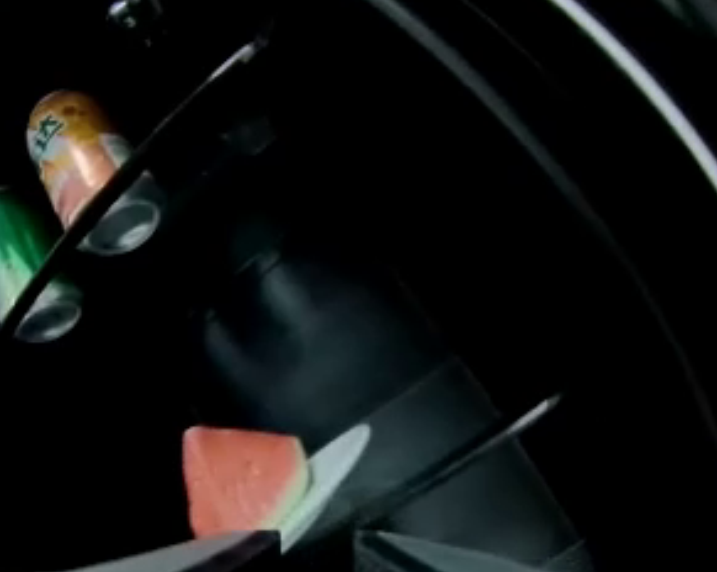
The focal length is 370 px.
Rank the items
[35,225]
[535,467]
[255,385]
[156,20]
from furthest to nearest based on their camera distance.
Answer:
1. [255,385]
2. [535,467]
3. [35,225]
4. [156,20]

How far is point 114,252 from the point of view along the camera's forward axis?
20.8 cm

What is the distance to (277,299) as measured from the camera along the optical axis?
1.283 ft

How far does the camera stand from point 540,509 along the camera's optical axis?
0.305m

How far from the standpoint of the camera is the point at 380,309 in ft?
1.215

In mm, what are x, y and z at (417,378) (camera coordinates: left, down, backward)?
(-59, 89, -354)

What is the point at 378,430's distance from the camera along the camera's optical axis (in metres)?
0.354

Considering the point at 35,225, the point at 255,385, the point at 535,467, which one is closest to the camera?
the point at 35,225

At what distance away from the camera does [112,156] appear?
183mm

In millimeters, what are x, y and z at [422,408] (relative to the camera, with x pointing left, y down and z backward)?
(-64, 117, -348)

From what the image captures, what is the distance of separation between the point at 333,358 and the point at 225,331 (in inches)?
5.08

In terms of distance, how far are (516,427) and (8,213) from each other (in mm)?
327

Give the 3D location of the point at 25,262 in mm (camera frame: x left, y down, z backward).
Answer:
(215, -23, -190)

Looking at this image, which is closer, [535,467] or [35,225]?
[35,225]

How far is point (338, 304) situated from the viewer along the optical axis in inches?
14.90

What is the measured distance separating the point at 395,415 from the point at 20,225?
356 millimetres

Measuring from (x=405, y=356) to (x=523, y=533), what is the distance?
0.698 feet

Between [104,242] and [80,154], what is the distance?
5.5 centimetres

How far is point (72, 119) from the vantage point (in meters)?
0.185

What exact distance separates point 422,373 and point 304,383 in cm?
12.2

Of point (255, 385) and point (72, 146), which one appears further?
point (255, 385)

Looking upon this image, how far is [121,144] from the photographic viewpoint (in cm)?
19.1

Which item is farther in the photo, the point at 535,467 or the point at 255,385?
the point at 255,385
